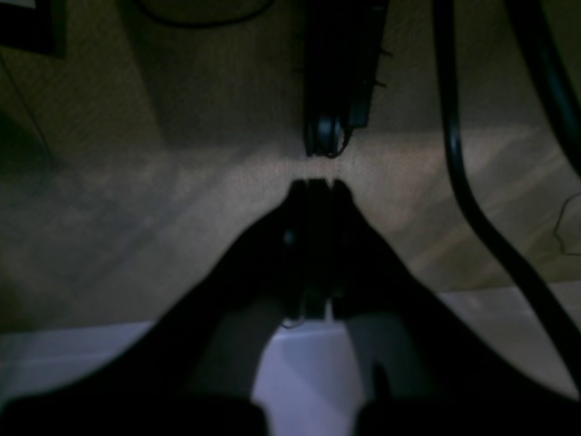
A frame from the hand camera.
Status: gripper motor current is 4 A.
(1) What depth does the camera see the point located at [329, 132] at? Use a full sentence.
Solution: The camera's distance to the point located at [329, 132] comes out to 57.8 centimeters.
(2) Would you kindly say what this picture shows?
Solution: It shows a dimly lit brownish surface with dark cables and a dark, narrow object on it, seen past a black gripper.
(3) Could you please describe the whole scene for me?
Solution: This is a dim view of a plain brownish surface with a pale strip along the bottom of the photo. Dark cables run down the right side, and a long, dark object comes in from the top near the middle. The black shape of the gripper fills the lower middle, out of focus.
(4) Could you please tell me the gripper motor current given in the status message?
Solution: The gripper motor current is 4 A.
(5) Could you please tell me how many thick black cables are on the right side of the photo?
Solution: There are two thick black cables on the right side.
